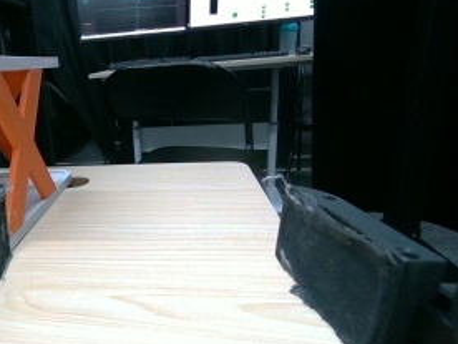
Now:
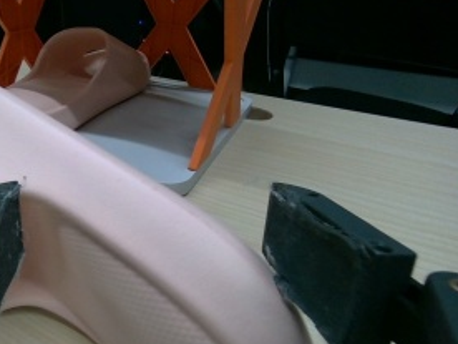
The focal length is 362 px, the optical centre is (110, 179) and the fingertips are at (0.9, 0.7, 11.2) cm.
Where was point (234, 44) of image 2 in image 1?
[15, 133]
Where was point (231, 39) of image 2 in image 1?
[11, 131]
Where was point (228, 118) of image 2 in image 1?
[41, 191]
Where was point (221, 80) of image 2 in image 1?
[13, 163]
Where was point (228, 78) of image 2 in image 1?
[19, 160]
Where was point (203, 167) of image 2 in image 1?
[18, 235]
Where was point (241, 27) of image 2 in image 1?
[18, 121]
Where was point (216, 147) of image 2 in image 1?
[31, 216]
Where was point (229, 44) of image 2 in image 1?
[11, 134]
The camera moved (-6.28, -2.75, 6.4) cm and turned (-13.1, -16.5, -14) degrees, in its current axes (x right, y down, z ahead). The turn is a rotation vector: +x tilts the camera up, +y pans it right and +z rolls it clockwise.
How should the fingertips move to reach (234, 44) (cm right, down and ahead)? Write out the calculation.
Match in image 1: (15, 133)
Lens distortion: small
Without the rotation = (15, 133) rotated by (13.1, 16.5, 14) degrees = (143, 38)
Shift in x = 143 - 234 = -91 px
Pixels from centre = 143 - 110 = 33 px
Depth = (focal length * move right - pixels from centre * move ahead) / shift = (362 * (-6.28) - 33 * 6.4) / (-91) = (-2273.36 - 211.2) / (-91) = -2484.56 / (-91) = 27.3 cm
Right of the camera = (x - centre x) * depth / focal length = (234 - 110) * 27.3 / 362 = 9.4 cm
Down from the camera = (y - centre y) * depth / focal length = (44 - 179) * 27.3 / 362 = -10.2 cm
From the fingertips = (right, down, depth) - fingertips = (9.4, -10.2, 27.3) - (0.9, 0.7, 11.2) = (8.5, -10.9, 16.1) cm
Between the fingers? no
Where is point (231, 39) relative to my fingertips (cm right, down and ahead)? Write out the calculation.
Match in image 1: (11, 131)
Lens distortion: small
Without the rotation = (11, 131) rotated by (13.1, 16.5, 14) degrees = (140, 35)
Shift in x = 140 - 231 = -91 px
Pixels from centre = 140 - 110 = 30 px
Depth = (focal length * move right - pixels from centre * move ahead) / shift = (362 * (-6.28) - 30 * 6.4) / (-91) = (-2273.36 - 192) / (-91) = -2465.36 / (-91) = 27.1 cm
Right of the camera = (x - centre x) * depth / focal length = (231 - 110) * 27.1 / 362 = 9.1 cm
Down from the camera = (y - centre y) * depth / focal length = (39 - 179) * 27.1 / 362 = -10.5 cm
From the fingertips = (right, down, depth) - fingertips = (9.1, -10.5, 27.1) - (0.9, 0.7, 11.2) = (8.2, -11.2, 15.9) cm
Between the fingers? no
